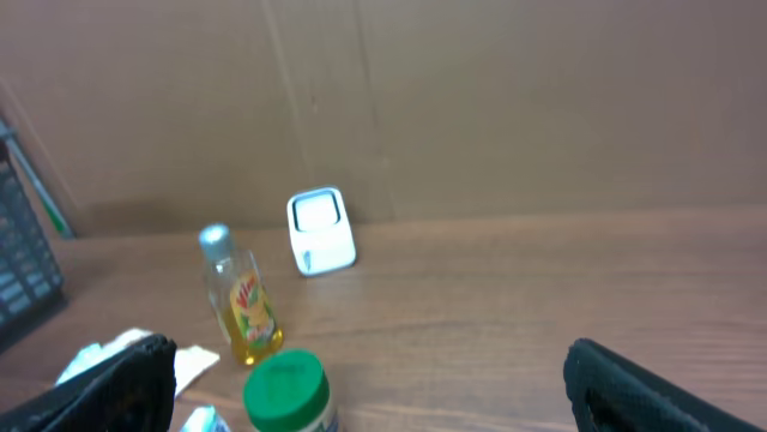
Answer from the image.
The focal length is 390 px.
| fingertip proximity the yellow bottle or the green-lidded jar | the green-lidded jar |
